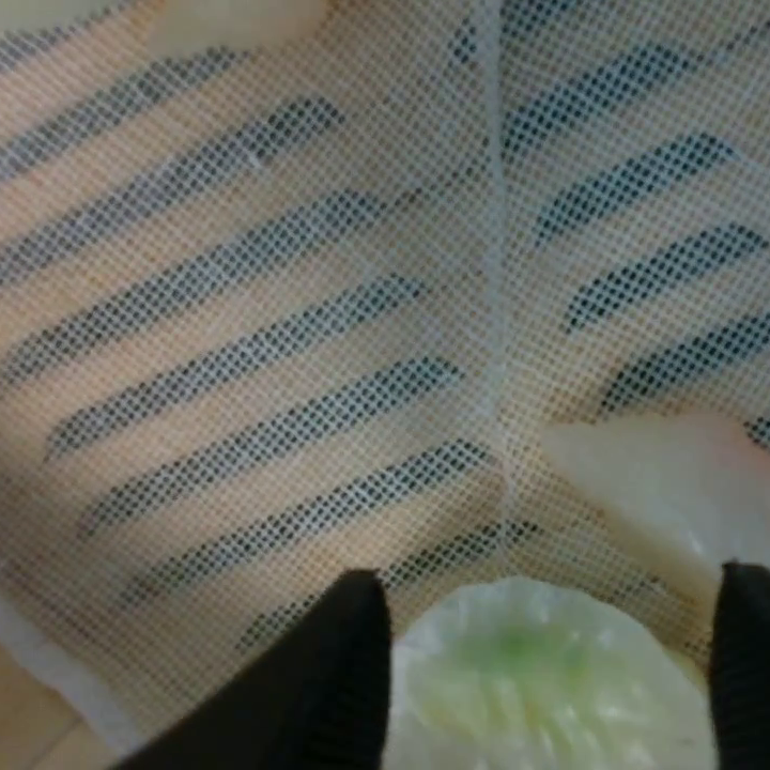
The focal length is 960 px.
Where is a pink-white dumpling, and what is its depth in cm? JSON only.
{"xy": [686, 503], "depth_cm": 13.3}
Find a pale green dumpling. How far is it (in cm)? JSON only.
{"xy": [542, 683], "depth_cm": 13.6}
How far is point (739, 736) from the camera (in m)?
0.11
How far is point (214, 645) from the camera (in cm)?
14.4
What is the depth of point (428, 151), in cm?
12.9
